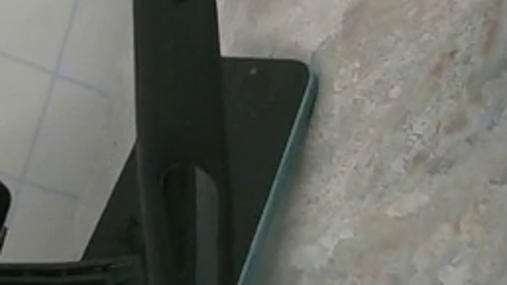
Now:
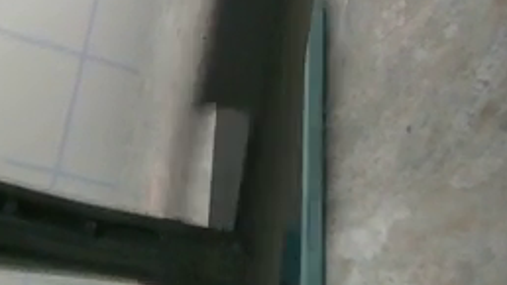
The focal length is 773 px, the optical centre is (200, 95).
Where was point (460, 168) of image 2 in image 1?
[395, 201]
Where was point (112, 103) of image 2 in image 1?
[78, 120]
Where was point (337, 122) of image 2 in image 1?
[295, 157]
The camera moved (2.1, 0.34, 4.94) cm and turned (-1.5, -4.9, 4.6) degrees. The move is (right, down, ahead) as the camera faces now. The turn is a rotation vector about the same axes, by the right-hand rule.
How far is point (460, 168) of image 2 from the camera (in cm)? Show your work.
Match in image 1: (395, 201)
Lens distortion: small
Without the rotation = (395, 201) rotated by (1.5, 4.9, -4.6) degrees = (474, 164)
Disparity in x = 474 - 460 = 14 px
Pixels from centre = 474 - 200 = 274 px
Depth = (focal length · move right - pixels from centre · move ahead) / disparity = (773 · 2.1 - 274 · 4.94) / 14 = (1623.3 - 1353.56) / 14 = 269.74 / 14 = 19.3 cm
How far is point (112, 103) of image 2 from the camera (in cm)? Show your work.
Match in image 1: (78, 120)
Lens distortion: small
Without the rotation = (78, 120) rotated by (1.5, 4.9, -4.6) degrees = (147, 107)
Disparity in x = 147 - 112 = 35 px
Pixels from centre = 147 - 200 = -53 px
Depth = (focal length · move right - pixels from centre · move ahead) / disparity = (773 · 2.1 - (-53) · 4.94) / 35 = (1623.3 - (-261.82)) / 35 = 1885.12 / 35 = 53.9 cm
